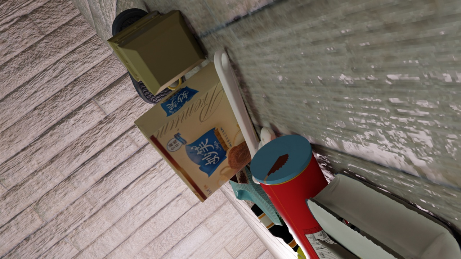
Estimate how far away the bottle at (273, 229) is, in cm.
98.9
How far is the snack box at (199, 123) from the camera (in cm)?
55.4
